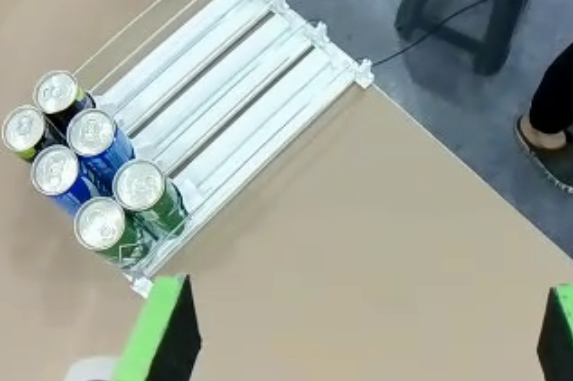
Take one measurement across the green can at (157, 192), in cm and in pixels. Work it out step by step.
Actual size ≈ 4.7 cm
Endpoints: (135, 215), (170, 181)
Size in the image = sqrt((170 - 135)^2 + (215 - 181)^2) = 49 px
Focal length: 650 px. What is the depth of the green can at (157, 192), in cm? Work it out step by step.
Distance from the camera = focal length * actual size / size in the image = 650 * 4.7 / 49 = 62.3 cm
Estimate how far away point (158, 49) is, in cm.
80.6
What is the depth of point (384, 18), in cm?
188.1
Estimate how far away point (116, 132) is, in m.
0.628
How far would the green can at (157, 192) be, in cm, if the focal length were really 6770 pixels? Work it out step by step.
Distance from the camera = focal length * actual size / size in the image = 6770 * 4.7 / 49 = 649.4 cm
